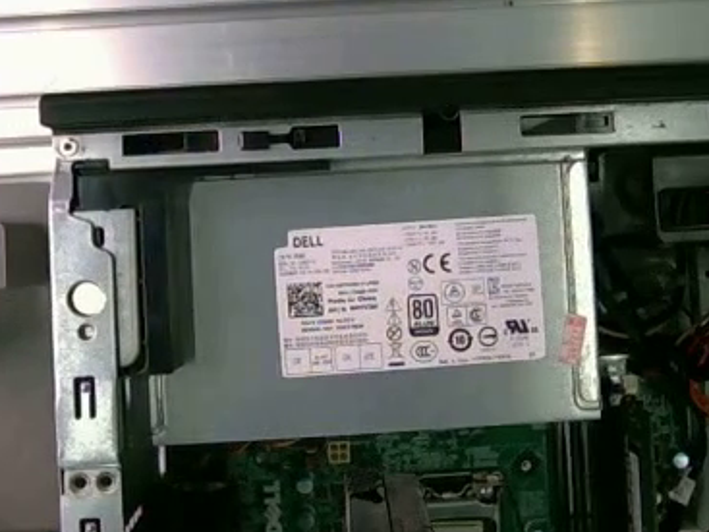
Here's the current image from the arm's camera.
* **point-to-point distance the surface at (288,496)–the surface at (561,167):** 217 mm
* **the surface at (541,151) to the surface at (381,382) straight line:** 81 mm
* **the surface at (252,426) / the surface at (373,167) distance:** 83 mm
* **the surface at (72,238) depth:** 205 mm
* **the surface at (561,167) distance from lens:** 224 mm
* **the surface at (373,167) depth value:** 219 mm
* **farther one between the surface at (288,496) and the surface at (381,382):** the surface at (288,496)
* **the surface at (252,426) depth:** 224 mm
